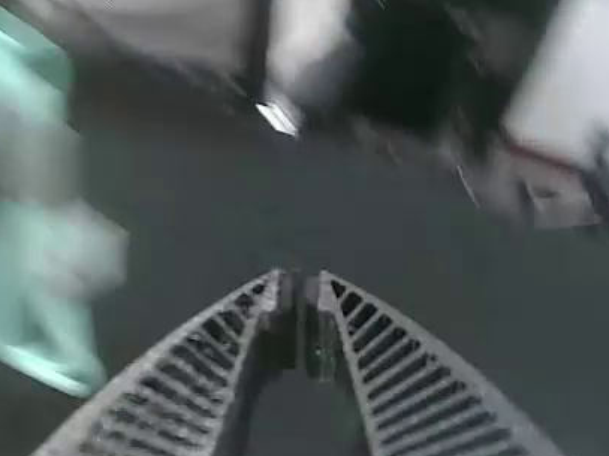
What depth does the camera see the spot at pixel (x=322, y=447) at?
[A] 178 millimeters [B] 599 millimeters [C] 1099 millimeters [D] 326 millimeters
D
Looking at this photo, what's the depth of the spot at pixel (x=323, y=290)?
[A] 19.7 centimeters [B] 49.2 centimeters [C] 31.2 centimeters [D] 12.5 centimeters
D
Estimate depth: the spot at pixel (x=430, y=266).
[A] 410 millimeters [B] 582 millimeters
A
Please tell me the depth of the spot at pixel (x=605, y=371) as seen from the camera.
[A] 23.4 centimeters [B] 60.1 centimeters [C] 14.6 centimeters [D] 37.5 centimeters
D
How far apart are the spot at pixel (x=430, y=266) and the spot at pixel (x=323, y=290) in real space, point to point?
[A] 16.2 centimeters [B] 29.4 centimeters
B
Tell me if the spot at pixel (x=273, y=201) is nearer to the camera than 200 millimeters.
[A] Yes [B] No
B
